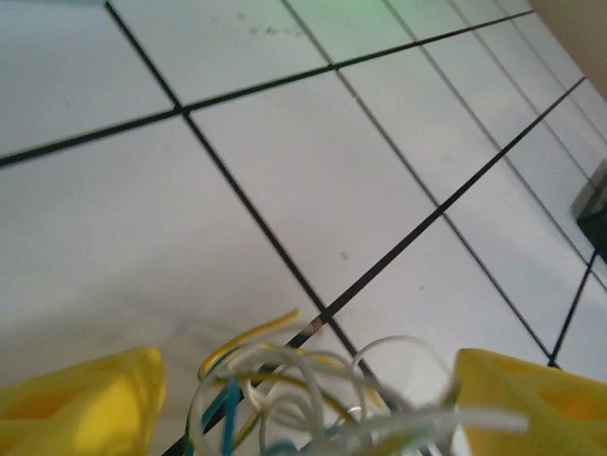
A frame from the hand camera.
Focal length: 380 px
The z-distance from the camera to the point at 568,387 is 0.072 metres.
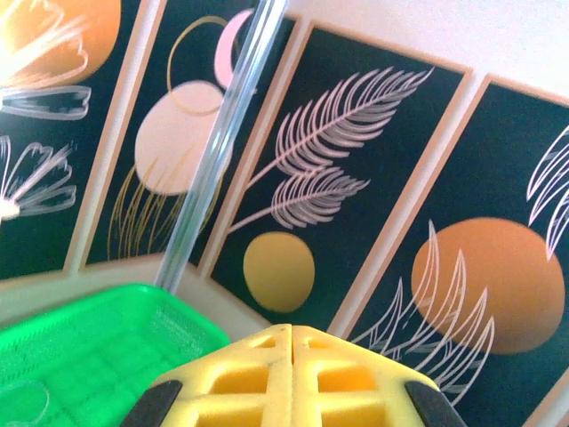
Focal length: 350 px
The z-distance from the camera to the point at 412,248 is 0.641 metres.
